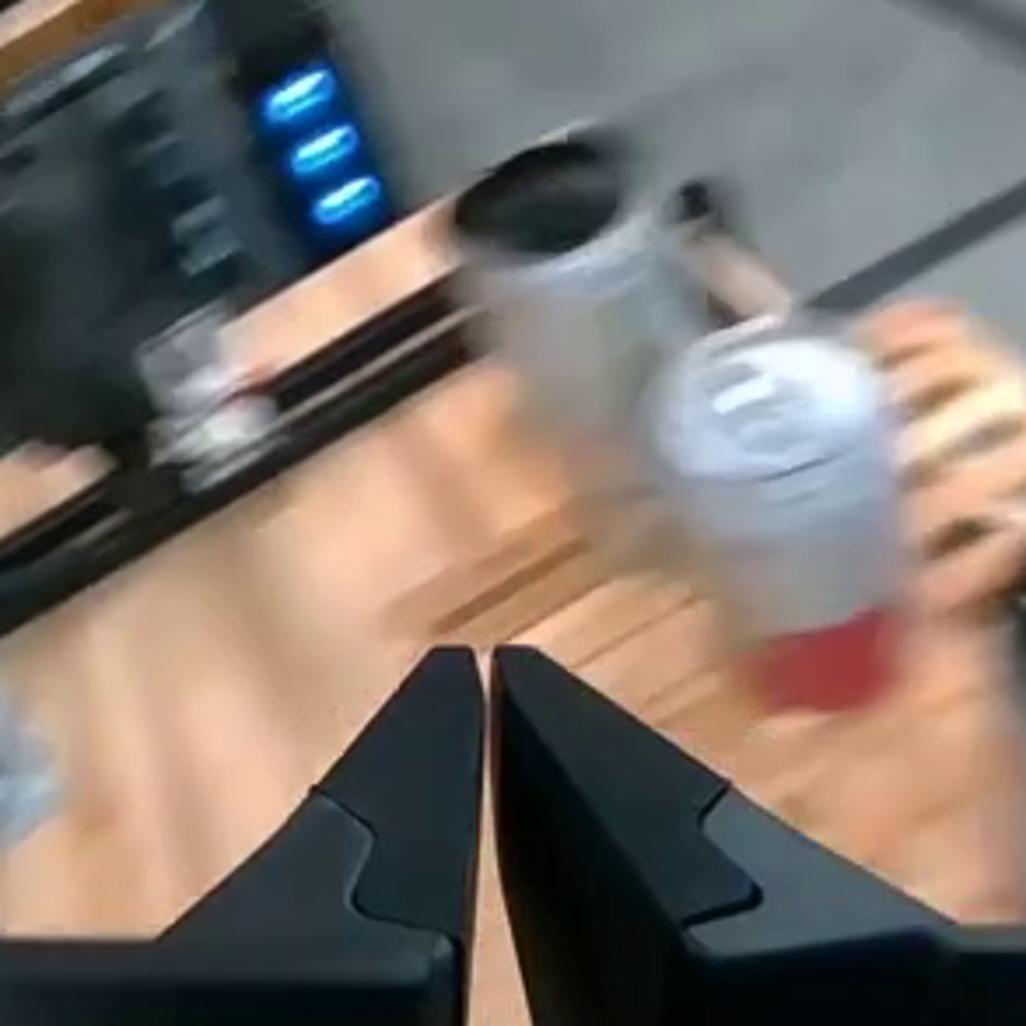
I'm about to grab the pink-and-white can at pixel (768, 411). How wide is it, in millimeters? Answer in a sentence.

The estimated width of the pink-and-white can at pixel (768, 411) is 52 millimeters.

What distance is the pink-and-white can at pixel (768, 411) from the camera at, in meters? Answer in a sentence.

The distance between the lens and the pink-and-white can at pixel (768, 411) is 0.289 meters.

